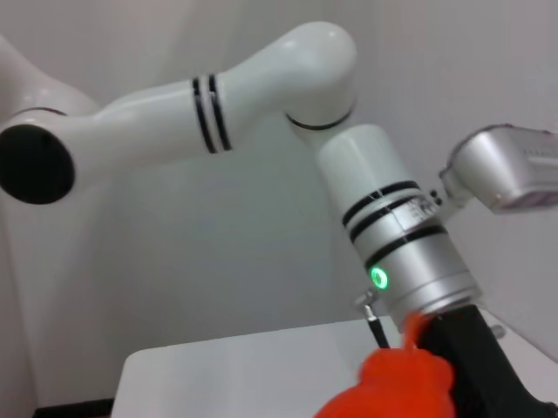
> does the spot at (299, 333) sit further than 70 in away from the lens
nope
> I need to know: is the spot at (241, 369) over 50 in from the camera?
nope
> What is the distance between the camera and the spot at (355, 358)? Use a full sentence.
The camera sees the spot at (355, 358) at a depth of 28.7 in.
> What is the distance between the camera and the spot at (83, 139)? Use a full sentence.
The distance between the lens and the spot at (83, 139) is 16.5 in.
